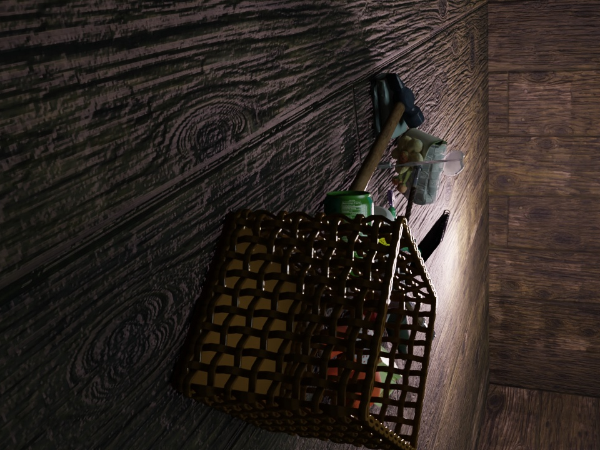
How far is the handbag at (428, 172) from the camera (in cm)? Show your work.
Opposite edges: (419, 129), (419, 204)
Real span ≈ 17.5 cm
Span in the image = 204 − 129 = 75 px
Focal length ≈ 570 px
Depth = focal length × real span ÷ span in the image = 570 × 17.5 ÷ 75 = 133.0 cm
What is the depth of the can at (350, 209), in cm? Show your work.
Opposite edges: (355, 191), (355, 259)
Real span ≈ 11.4 cm
Span in the image = 259 − 191 = 68 px
Depth = focal length × real span ÷ span in the image = 570 × 11.4 ÷ 68 = 95.6 cm
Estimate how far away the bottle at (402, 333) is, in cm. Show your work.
Opposite edges: (404, 315), (403, 353)
Real span ≈ 9.2 cm
Span in the image = √((404 − 403)² + (353 − 315)²) = 38 px
Depth = focal length × real span ÷ span in the image = 570 × 9.2 ÷ 38 = 138.0 cm
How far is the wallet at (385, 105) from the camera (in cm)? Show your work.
Opposite edges: (386, 73), (392, 138)
Real span ≈ 13.7 cm
Span in the image = √((392 − 386)² + (138 − 73)²) = 65 px
Depth = focal length × real span ÷ span in the image = 570 × 13.7 ÷ 65 = 120.1 cm
